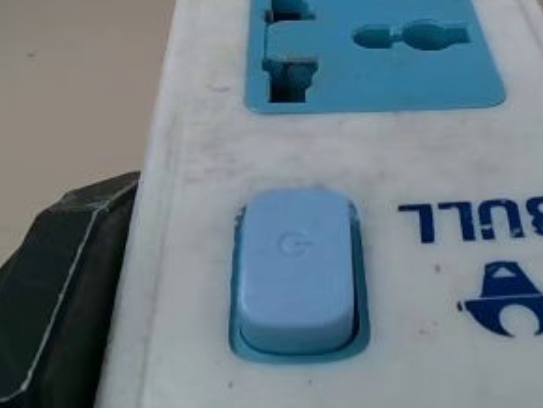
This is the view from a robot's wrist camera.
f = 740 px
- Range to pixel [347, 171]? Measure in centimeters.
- 8.0cm
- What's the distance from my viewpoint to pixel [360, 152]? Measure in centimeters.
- 8.3cm
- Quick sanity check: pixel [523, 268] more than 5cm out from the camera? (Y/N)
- Y
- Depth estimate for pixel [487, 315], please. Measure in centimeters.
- 6.7cm
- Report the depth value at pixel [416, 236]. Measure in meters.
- 0.073m
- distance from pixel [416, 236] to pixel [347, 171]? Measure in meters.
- 0.012m
